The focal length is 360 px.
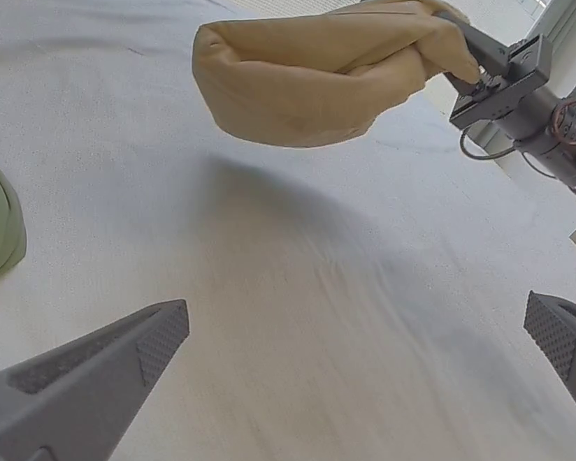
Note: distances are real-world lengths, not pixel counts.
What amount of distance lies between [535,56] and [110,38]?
1.757 ft

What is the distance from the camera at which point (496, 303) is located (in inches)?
18.69

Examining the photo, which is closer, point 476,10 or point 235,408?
point 235,408

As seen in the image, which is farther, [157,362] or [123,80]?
[123,80]

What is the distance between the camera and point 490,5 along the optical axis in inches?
54.85

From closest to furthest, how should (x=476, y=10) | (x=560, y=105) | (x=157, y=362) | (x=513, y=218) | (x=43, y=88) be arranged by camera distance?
(x=157, y=362) → (x=560, y=105) → (x=43, y=88) → (x=513, y=218) → (x=476, y=10)

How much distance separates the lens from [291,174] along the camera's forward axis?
1.526ft

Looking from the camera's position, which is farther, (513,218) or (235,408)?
(513,218)

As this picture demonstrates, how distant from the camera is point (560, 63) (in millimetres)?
1474

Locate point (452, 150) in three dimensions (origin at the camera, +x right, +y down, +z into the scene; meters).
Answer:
(0.480, -0.219, 0.972)

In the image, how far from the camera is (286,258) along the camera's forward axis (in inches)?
14.20

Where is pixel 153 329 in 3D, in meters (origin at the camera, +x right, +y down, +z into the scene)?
(-0.033, 0.025, 0.090)

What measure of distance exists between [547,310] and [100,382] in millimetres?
102

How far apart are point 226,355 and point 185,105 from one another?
12.62 inches

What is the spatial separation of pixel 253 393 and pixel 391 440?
11.4 cm

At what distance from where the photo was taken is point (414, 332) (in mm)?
367

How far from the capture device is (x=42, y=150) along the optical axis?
0.287m

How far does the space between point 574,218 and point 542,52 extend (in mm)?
1883

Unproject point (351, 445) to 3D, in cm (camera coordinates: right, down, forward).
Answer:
(4.0, 15.9, 25.7)

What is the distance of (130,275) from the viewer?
0.268 meters

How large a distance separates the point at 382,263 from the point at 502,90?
24.3 centimetres

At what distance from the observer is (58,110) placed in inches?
12.72

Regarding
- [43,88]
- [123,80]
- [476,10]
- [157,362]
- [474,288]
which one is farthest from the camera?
[476,10]
